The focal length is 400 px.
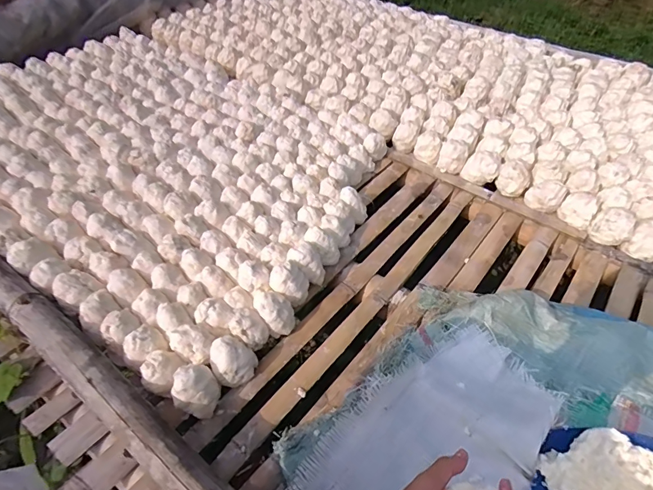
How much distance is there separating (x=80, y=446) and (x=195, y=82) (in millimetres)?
1064

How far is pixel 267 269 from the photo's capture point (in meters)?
0.784

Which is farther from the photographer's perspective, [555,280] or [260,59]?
[260,59]

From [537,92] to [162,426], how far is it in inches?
55.00

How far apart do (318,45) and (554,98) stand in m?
0.838

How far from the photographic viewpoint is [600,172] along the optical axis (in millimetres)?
1039

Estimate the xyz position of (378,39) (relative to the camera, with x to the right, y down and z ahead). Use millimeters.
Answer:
(200, -799, 1554)

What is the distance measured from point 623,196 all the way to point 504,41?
887 mm

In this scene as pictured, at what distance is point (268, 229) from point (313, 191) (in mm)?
175

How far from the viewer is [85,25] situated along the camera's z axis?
4.640 feet

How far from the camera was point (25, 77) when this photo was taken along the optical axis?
1.122 metres

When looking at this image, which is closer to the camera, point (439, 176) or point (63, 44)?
point (439, 176)

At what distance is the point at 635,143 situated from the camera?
3.668 ft

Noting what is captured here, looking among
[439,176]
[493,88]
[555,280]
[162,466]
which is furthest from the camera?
[493,88]

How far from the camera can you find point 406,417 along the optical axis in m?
0.651

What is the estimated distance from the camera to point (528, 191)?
41.68 inches

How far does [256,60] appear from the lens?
4.572ft

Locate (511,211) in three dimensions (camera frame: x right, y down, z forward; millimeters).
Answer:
(481, -86, 1046)

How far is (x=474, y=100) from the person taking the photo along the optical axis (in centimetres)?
128.3

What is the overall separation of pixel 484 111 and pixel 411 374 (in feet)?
2.951

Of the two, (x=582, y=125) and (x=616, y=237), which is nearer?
(x=616, y=237)

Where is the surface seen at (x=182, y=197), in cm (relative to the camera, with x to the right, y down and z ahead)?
(-31.6, -10.5, 88.4)

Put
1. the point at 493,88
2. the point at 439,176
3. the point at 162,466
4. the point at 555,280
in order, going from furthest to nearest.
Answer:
1. the point at 493,88
2. the point at 439,176
3. the point at 555,280
4. the point at 162,466
